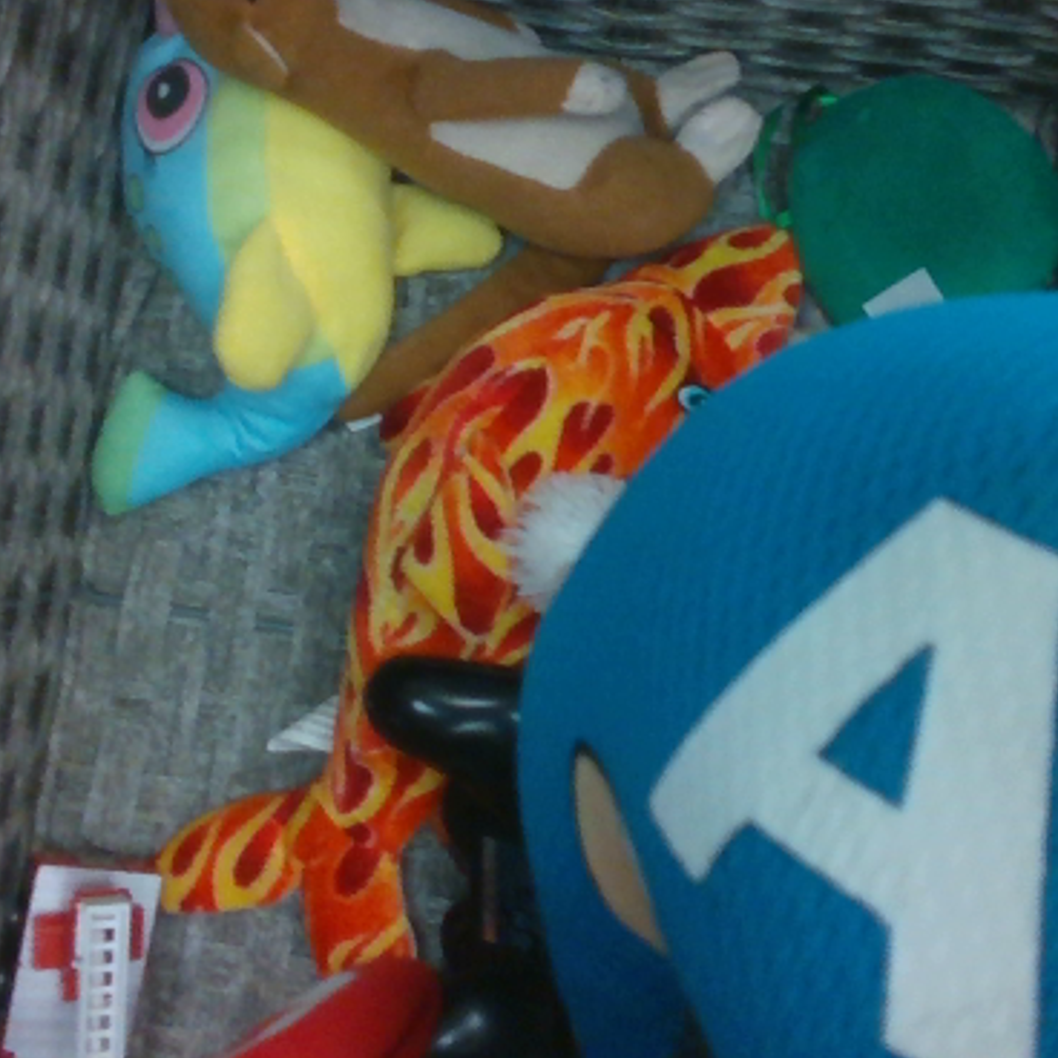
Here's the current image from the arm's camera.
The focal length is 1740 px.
(1) Horizontally in the camera view, the space between the yellow-blue fish plush located at (265, 268) and the green disc lies on which side of the yellow-blue fish plush located at (265, 268), left or right?
Solution: right
(2) Is the green disc's pixel column index in the image higher than the brown dog plush located at (421, 84)'s?
Solution: yes
(3) Taking image rows numbered from the bottom, is the row of the brown dog plush located at (421, 84) minus the row of the yellow-blue fish plush located at (265, 268) negative or positive?
Solution: positive
